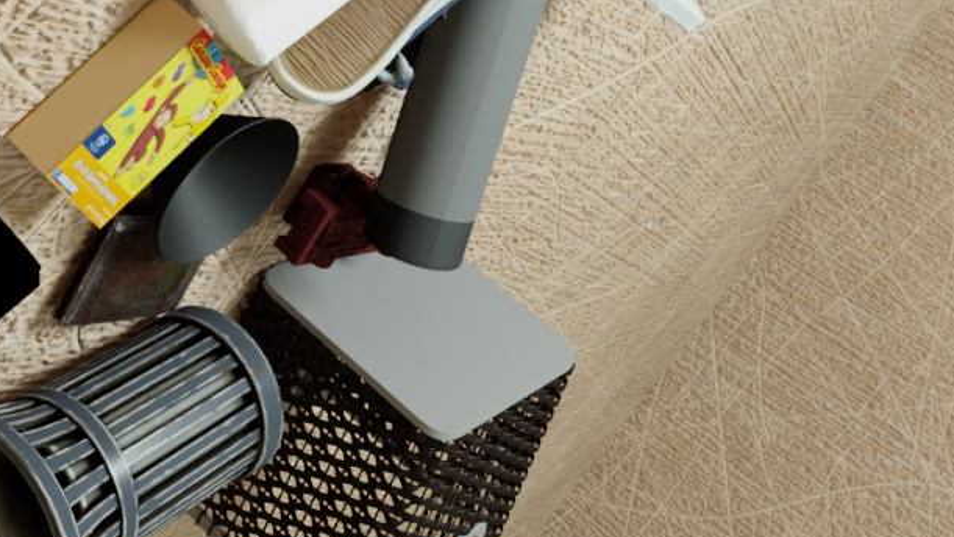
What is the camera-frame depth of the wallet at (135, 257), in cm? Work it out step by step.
Edges: (145, 203), (72, 326)
Real size across the view ~ 10.2 cm
Size in pixels = sqrt((145 - 72)**2 + (326 - 203)**2) = 143 px
Focal length ~ 1430 px
Distance from the camera = focal length * real size / size in pixels = 1430 * 10.2 / 143 = 102.0 cm
